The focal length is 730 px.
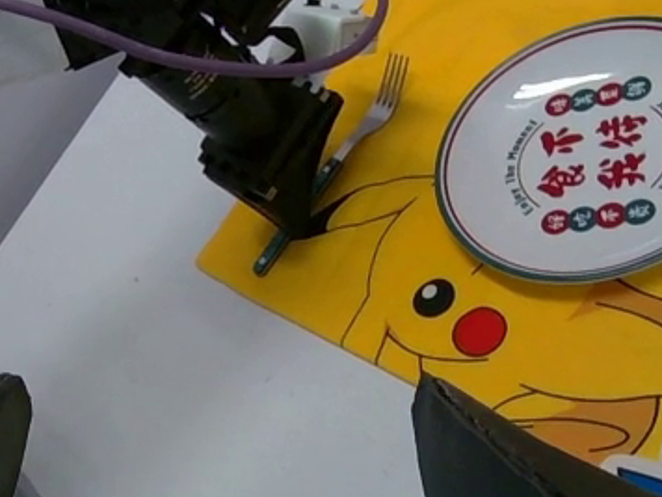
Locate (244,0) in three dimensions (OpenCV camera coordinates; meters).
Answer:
(-0.054, -0.151, 0.457)

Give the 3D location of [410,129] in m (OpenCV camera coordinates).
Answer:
(0.062, -0.094, 0.604)

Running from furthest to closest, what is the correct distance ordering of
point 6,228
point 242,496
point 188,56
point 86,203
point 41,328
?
point 6,228 > point 86,203 > point 41,328 > point 242,496 > point 188,56

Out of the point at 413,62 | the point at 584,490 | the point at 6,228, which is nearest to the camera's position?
the point at 584,490

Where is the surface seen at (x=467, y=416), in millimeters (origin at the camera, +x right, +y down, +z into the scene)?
(22, 27, 119)

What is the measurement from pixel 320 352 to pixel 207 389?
0.347 ft

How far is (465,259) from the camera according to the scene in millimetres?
521

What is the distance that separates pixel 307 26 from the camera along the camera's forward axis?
53.0 cm

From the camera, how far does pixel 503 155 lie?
0.54m

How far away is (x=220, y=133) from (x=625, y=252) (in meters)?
0.27

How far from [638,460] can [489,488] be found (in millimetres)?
347

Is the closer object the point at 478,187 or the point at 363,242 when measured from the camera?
the point at 478,187

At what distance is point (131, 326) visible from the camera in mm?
657

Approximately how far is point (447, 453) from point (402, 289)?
411 mm

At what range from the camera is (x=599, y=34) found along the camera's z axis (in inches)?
21.25

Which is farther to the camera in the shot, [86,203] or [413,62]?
[86,203]

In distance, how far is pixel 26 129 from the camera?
2.847 feet

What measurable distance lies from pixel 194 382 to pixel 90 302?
0.18m

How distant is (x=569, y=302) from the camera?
1.544ft

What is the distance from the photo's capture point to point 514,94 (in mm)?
557

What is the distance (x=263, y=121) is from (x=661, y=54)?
0.875 ft

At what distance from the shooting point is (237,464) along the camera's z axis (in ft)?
1.74
